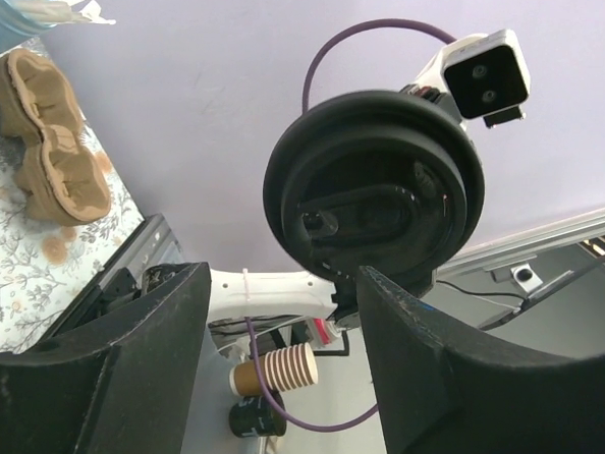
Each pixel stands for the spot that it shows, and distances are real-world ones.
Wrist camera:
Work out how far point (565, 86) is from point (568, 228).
0.257 meters
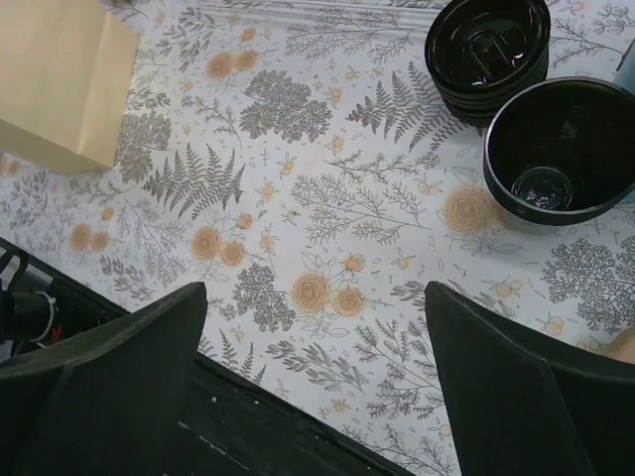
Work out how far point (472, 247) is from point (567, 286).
0.080 meters
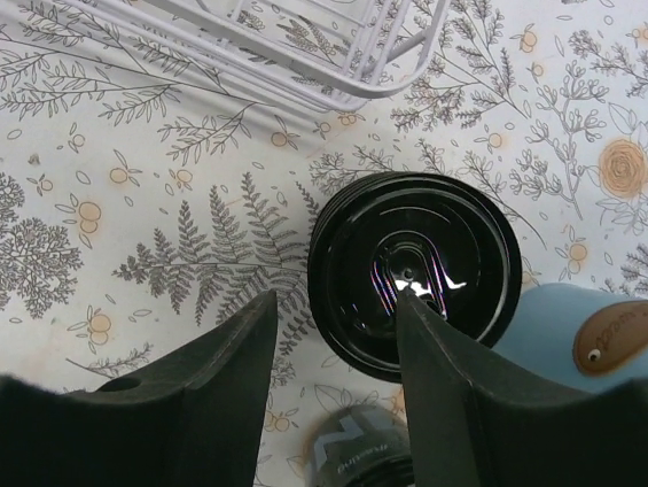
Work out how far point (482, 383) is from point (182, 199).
0.209 meters
